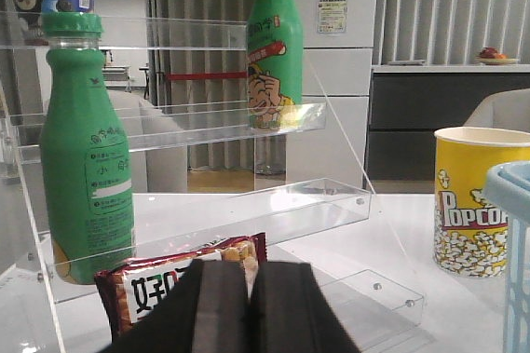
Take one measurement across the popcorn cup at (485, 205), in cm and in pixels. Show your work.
True size: about 19.5 cm
Endpoints: (482, 277), (489, 129)
Apparent size = sqrt((489 - 482)^2 + (277 - 129)^2) = 148 px
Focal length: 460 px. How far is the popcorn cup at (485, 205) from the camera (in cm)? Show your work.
Depth = focal length * true size / apparent size = 460 * 19.5 / 148 = 60.6 cm
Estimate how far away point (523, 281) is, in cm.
35.2
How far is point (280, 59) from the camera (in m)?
0.500
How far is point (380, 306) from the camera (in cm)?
52.5
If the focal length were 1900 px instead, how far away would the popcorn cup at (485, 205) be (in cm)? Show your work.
Depth = focal length * true size / apparent size = 1900 * 19.5 / 148 = 250.3 cm
